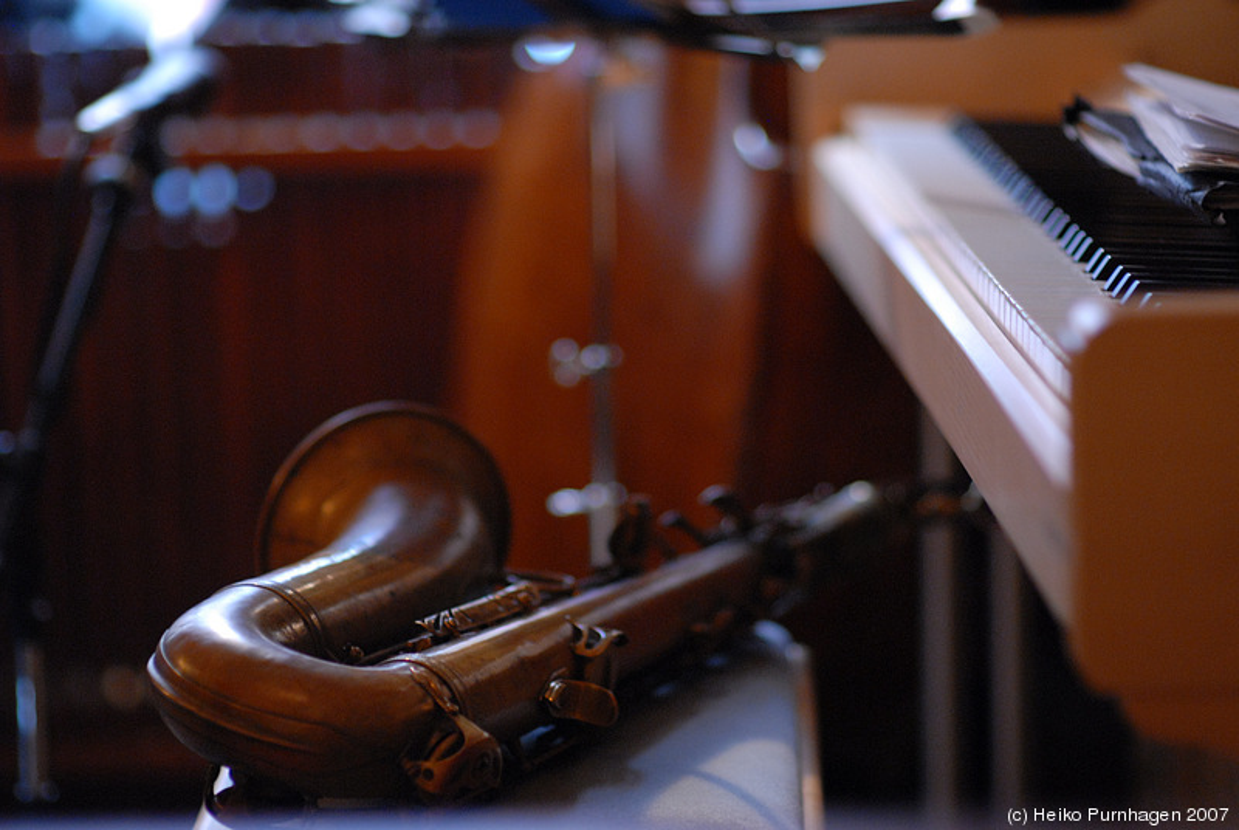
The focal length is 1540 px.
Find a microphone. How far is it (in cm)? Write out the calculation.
Location: (155, 92)
Edges: (78, 129), (222, 59)
Apparent span = sqrt((222 - 78)^2 + (129 - 59)^2) = 160 px
Real span ≈ 15.9 cm
Depth = focal length * real span / apparent span = 1540 * 15.9 / 160 = 153.0 cm
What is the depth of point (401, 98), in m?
2.244
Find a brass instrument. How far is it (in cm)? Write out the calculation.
Location: (465, 665)
Edges: (149, 671), (886, 522)
Apparent span = sqrt((886 - 149)^2 + (671 - 522)^2) = 752 px
Real span ≈ 50.4 cm
Depth = focal length * real span / apparent span = 1540 * 50.4 / 752 = 103.2 cm
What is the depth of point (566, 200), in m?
2.133
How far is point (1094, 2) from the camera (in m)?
1.714
